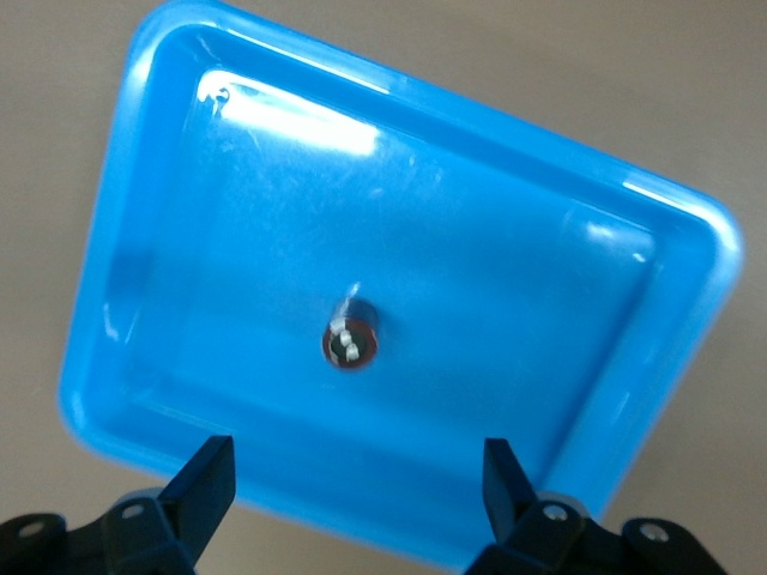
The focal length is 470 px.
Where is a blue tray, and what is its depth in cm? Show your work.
Location: (547, 282)
Endpoints: (98, 204), (656, 418)
Span in the image = sqrt((656 - 98)^2 + (418 - 204)^2) = 598 px
Physical span: about 33.4 cm
Depth = focal length * physical span / span in the image = 470 * 33.4 / 598 = 26.3 cm
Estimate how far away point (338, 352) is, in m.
0.243
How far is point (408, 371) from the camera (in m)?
0.293
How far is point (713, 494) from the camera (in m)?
0.312
